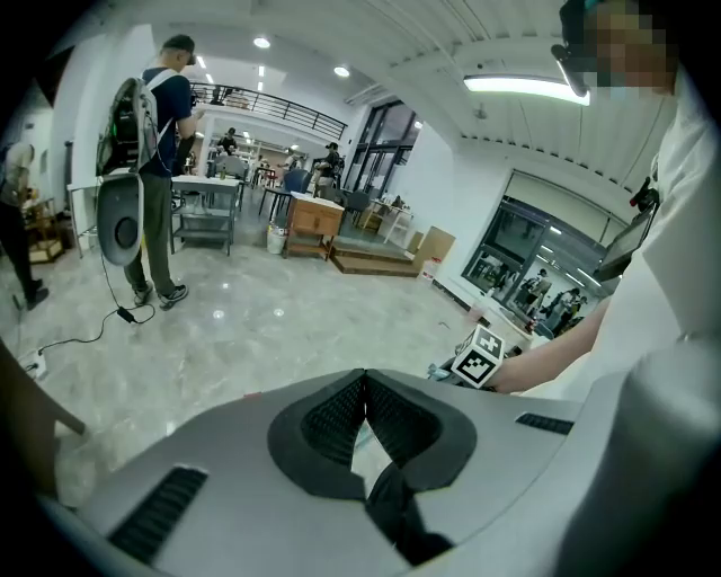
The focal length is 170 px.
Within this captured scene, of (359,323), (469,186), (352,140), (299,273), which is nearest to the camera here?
(359,323)

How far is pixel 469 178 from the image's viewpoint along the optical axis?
251.9cm

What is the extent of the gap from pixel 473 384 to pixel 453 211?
11.099ft

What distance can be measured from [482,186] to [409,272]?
205.1 cm

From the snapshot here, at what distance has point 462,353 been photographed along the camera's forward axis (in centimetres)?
26.8

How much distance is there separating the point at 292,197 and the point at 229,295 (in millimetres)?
1333

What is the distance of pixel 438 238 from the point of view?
304.5cm

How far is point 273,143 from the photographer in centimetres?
429.1

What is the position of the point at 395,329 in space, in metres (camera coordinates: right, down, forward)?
(0.320, 0.400, 1.575)

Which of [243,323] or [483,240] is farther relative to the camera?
[483,240]

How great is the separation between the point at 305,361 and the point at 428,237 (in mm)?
3140

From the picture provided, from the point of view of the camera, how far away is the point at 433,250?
3141mm

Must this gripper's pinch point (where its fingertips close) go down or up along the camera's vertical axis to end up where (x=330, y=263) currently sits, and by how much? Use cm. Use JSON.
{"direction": "up", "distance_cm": 39.0}

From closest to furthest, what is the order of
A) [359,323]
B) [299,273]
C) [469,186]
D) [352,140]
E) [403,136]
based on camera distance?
[359,323], [299,273], [469,186], [403,136], [352,140]

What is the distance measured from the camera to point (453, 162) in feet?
8.837

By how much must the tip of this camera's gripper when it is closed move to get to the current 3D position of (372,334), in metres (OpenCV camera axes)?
(0.078, 0.342, 1.303)

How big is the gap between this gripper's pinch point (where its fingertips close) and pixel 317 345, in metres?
1.109

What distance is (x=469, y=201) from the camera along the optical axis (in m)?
2.585

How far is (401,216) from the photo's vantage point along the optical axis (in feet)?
10.684

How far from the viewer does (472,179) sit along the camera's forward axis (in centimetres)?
248.1

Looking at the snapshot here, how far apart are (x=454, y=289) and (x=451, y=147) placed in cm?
282.9

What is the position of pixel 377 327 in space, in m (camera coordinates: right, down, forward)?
(0.143, 0.361, 1.517)

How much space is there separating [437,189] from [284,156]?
496.5 centimetres

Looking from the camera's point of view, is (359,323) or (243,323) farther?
(359,323)

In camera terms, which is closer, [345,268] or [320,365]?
[320,365]

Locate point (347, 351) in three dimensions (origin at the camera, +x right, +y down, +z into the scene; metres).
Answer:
(-0.104, 0.453, 1.172)

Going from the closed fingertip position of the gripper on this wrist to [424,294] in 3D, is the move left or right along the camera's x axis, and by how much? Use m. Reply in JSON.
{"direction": "right", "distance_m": 0.948}
